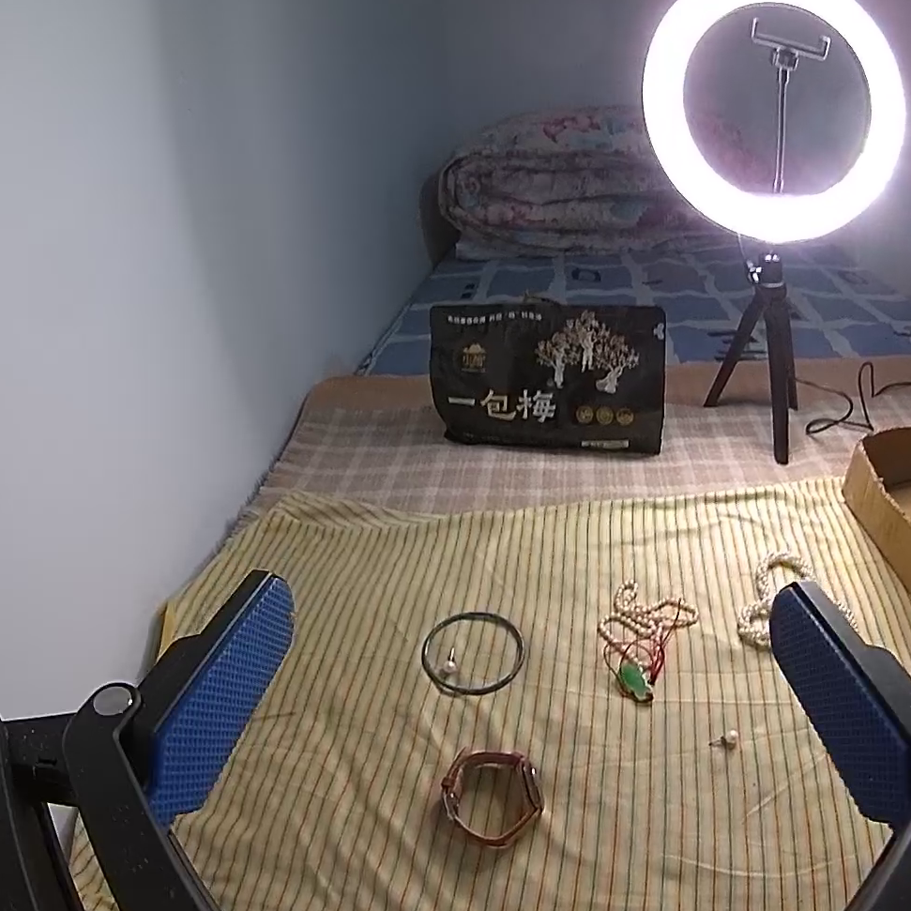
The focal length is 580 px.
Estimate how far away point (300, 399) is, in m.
0.692
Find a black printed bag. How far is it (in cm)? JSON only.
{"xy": [515, 371], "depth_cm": 57.6}
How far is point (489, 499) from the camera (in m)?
0.534
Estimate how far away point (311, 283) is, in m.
0.717
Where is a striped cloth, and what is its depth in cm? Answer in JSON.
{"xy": [682, 872], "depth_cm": 23.5}
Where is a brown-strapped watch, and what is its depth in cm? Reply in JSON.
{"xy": [453, 782], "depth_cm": 28.3}
